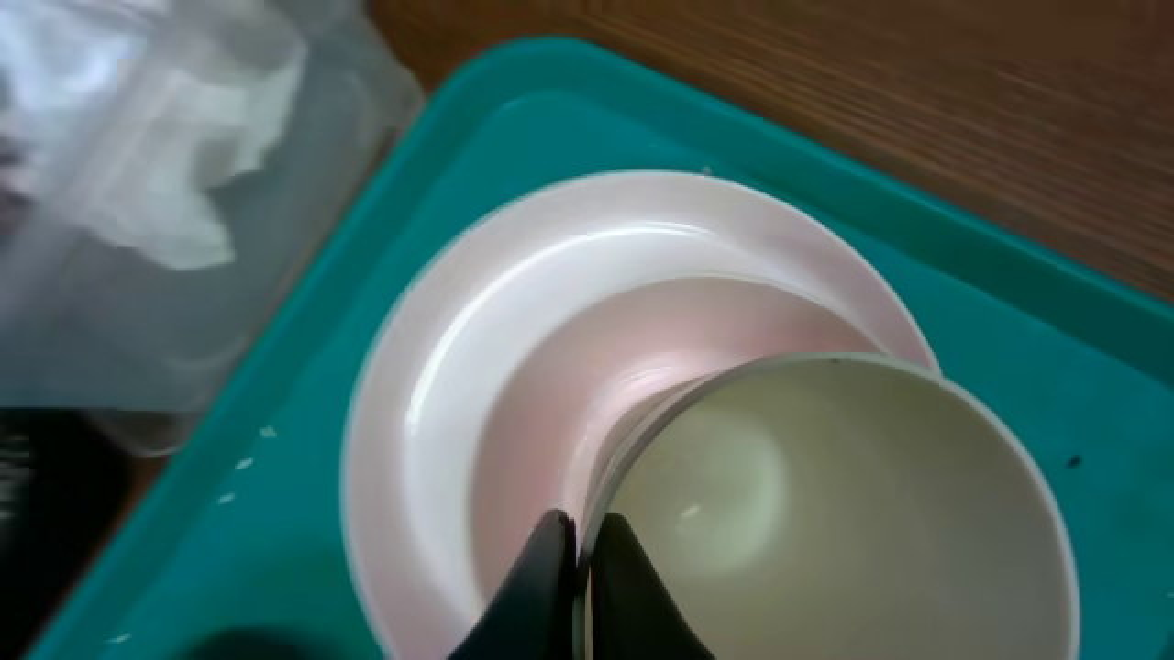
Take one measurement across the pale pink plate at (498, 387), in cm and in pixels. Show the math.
True size: about 18.1 cm
Edges: (342, 506), (826, 229)
Size in pixels = sqrt((826 - 342)^2 + (506 - 229)^2) = 558 px
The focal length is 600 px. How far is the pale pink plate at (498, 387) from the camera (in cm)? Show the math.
Depth = focal length * true size / size in pixels = 600 * 18.1 / 558 = 19.5 cm
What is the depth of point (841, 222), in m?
0.20
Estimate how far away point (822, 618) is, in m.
0.13
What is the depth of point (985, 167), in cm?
20.2
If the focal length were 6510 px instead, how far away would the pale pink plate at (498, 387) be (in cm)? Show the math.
Depth = focal length * true size / size in pixels = 6510 * 18.1 / 558 = 211.2 cm
